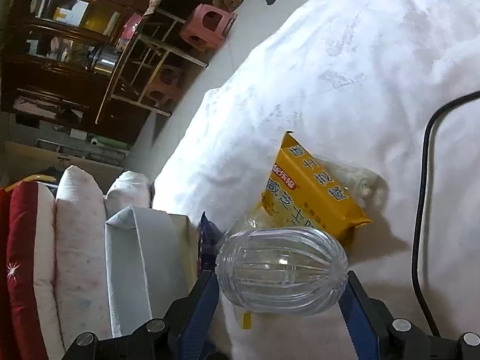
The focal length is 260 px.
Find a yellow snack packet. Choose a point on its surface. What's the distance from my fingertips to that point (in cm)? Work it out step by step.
Where the fingertips would meet: at (280, 281), depth ≈ 12.9 cm
Yellow snack packet: at (301, 194), depth ≈ 16.7 cm
Forward = object depth − fingertip depth = 16.7 − 12.9 = 3.8 cm
Right of the fingertips ≈ 1.4 cm
Down from the fingertips ≈ -4.7 cm
Distance = √(forward² + right² + down²) = √(3.8² + 1.4² + (-4.7)²) = 6.2 cm
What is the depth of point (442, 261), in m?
0.133
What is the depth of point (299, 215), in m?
0.176
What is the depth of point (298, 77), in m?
0.241
